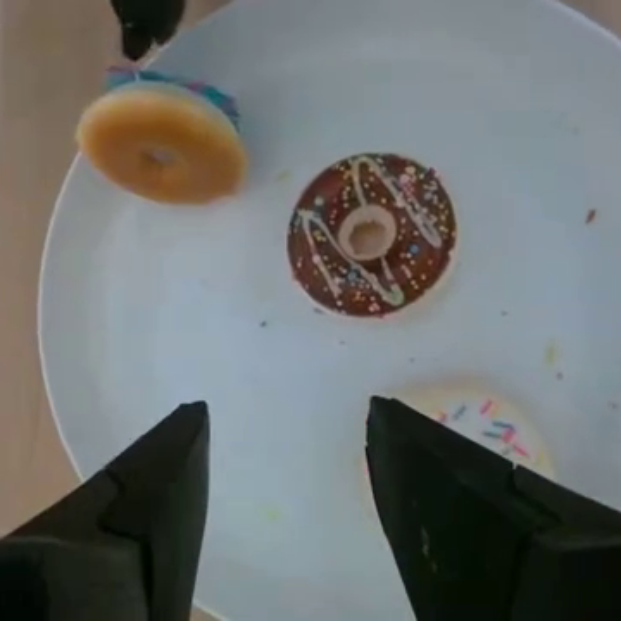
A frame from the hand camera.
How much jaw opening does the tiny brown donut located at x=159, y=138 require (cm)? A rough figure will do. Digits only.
5

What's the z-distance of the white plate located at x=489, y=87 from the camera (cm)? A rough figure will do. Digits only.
16

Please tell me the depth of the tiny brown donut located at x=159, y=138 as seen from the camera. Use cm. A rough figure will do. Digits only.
15

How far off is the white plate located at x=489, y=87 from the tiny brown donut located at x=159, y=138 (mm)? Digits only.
94

